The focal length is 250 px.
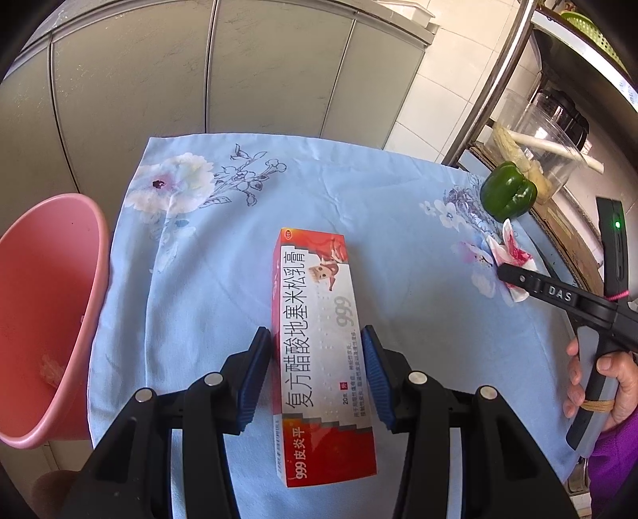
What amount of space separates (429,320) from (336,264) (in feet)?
0.278

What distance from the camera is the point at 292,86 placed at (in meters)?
0.557

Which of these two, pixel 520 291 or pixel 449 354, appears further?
pixel 520 291

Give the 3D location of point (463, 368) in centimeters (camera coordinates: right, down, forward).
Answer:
(10.7, 7.1, 14.7)

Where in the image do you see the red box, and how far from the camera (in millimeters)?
[319, 351], 107 millimeters

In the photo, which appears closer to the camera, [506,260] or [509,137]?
[506,260]

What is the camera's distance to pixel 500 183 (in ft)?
0.830

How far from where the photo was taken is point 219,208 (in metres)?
0.168

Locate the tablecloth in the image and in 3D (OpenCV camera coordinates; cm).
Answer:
(199, 260), at (-7.4, -0.7, 14.3)

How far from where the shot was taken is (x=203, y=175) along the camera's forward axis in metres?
0.184

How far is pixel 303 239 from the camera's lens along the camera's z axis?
0.144 metres

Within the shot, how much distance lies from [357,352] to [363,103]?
0.909 metres

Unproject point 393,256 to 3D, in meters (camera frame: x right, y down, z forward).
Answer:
(0.060, -0.012, 0.189)

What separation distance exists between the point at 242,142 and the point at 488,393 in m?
0.269

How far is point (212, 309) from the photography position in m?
0.130

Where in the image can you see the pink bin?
(48, 311)

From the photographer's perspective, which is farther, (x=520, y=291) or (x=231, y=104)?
(x=231, y=104)

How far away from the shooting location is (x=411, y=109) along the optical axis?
80.5 cm

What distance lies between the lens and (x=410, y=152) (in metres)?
0.914

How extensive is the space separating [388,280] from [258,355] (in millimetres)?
113
